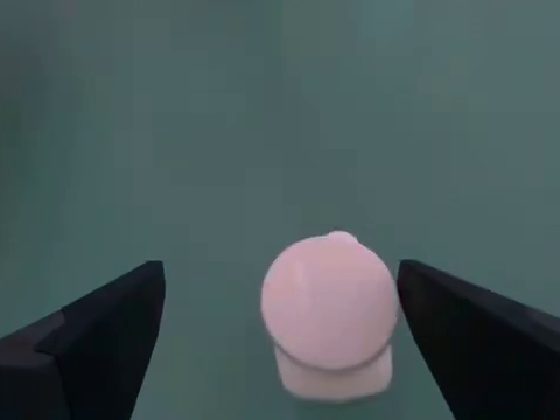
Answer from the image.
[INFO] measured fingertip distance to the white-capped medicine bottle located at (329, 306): 1.5 centimetres.
